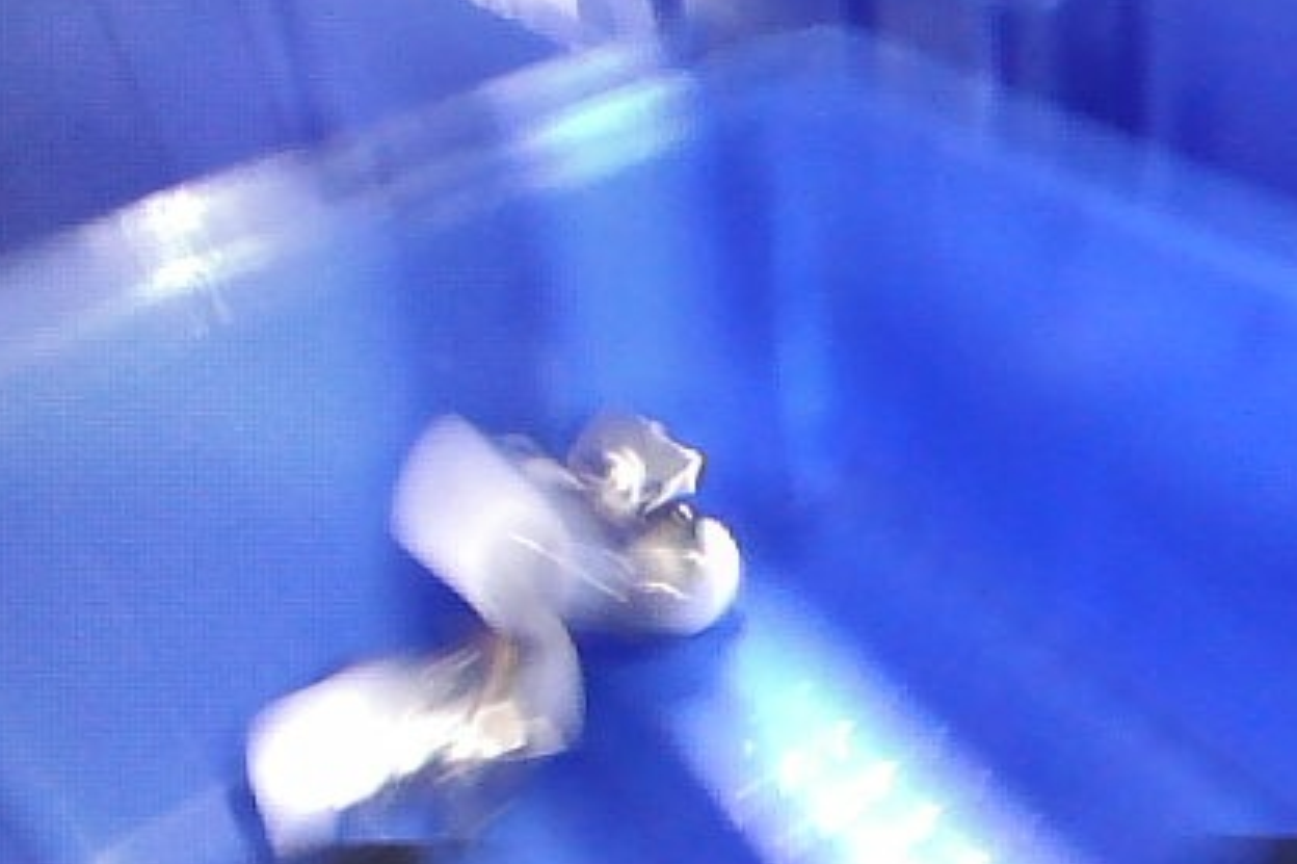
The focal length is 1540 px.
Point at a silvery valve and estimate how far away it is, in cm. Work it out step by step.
Pixel: (590, 541)
Edges: (257, 791), (671, 441)
Span in the image = √((671 − 257)² + (791 − 441)²) = 542 px
Physical span ≈ 15.6 cm
Depth = focal length × physical span / span in the image = 1540 × 15.6 / 542 = 44.3 cm
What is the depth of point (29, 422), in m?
0.385
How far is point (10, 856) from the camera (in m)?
0.409
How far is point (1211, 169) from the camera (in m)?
0.521
